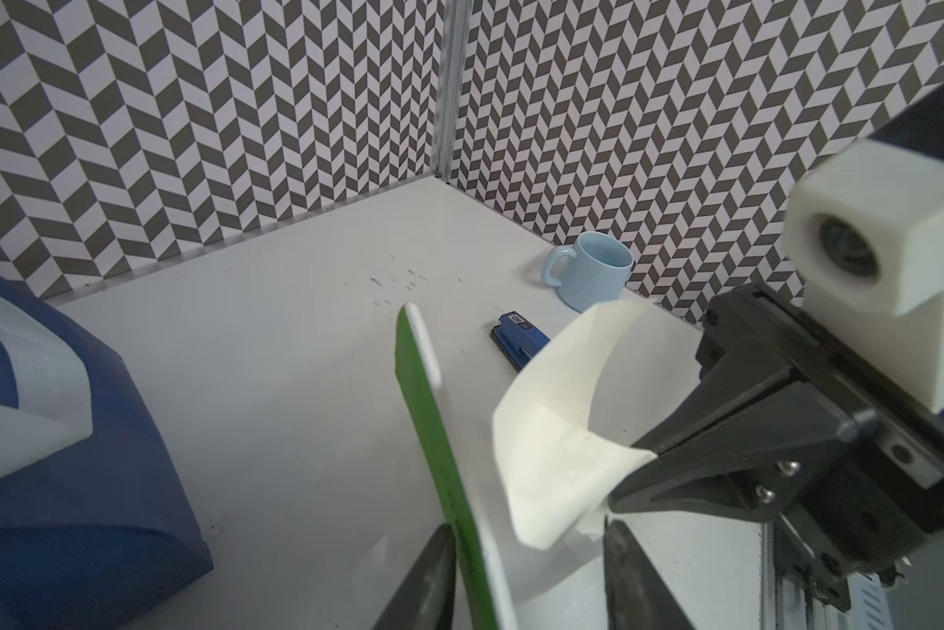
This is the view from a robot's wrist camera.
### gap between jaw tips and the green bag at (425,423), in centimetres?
The green bag at (425,423) is located 3.4 cm from the end effector's fingertips.

